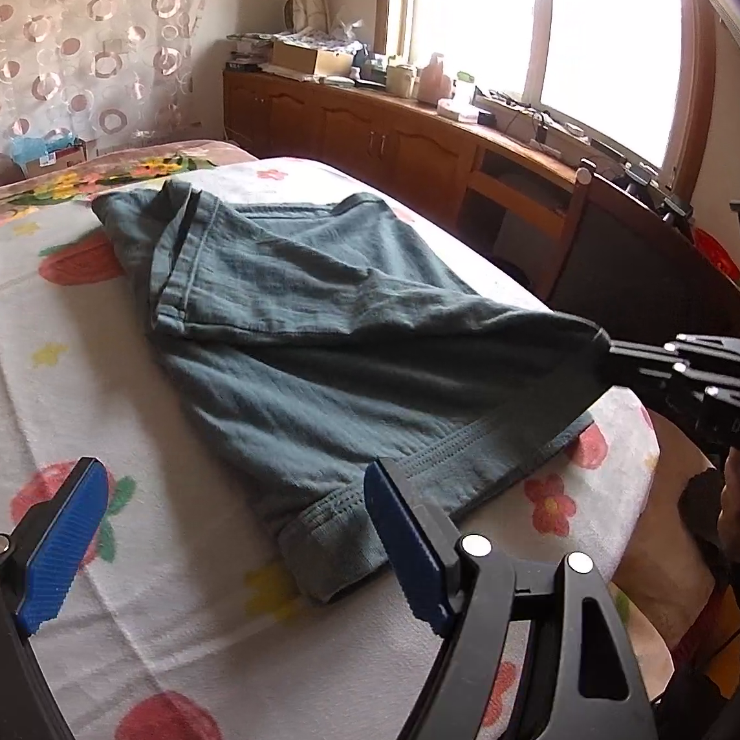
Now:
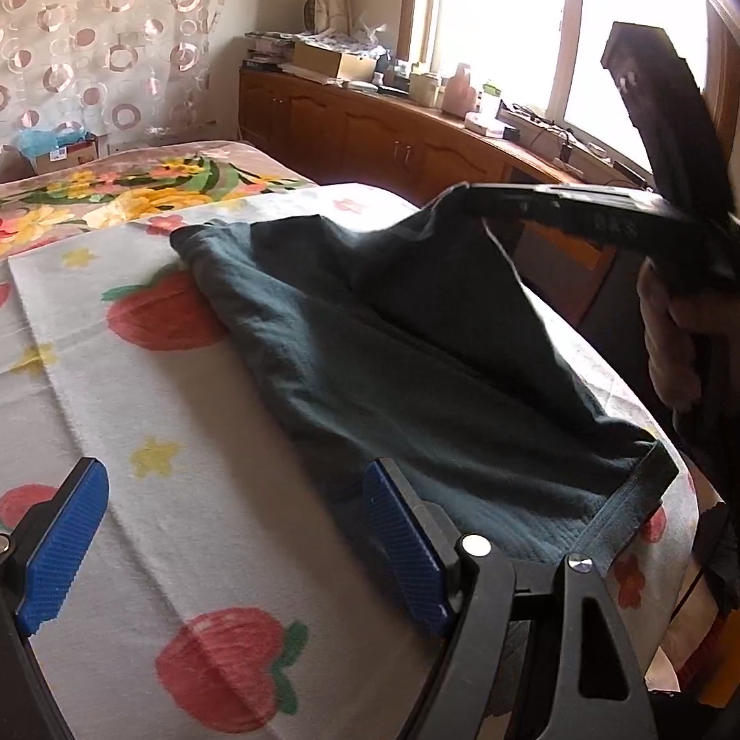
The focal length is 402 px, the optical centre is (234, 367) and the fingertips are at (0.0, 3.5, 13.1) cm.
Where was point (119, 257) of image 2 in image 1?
[60, 227]
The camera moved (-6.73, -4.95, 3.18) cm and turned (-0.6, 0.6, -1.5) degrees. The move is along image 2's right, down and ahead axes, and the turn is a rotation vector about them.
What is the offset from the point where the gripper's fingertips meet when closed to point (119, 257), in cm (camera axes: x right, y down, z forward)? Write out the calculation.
In image 1: (60, 227)
Lens distortion: too large to triangulate
Depth: about 26.5 cm
Right of the camera: about -8.0 cm
Down from the camera: about -7.7 cm
From the fingertips = (right, down, depth) - fingertips = (-8.0, -7.7, 26.5) - (0.0, 3.5, 13.1) = (-8.0, -11.2, 13.4) cm
Would closing now pinch that exact spot? no
